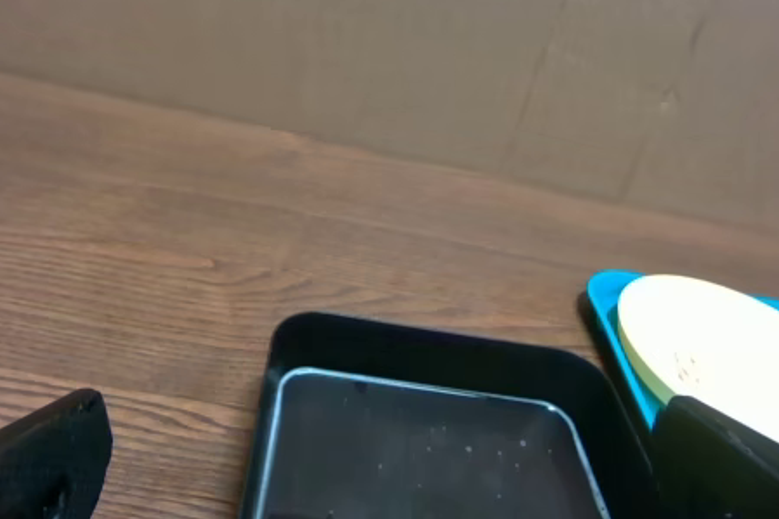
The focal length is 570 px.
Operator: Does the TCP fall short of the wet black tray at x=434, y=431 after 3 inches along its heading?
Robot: Yes.
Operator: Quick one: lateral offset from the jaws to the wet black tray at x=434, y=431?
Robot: 28 millimeters right.
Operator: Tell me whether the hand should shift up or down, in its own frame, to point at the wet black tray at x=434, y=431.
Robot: Down.
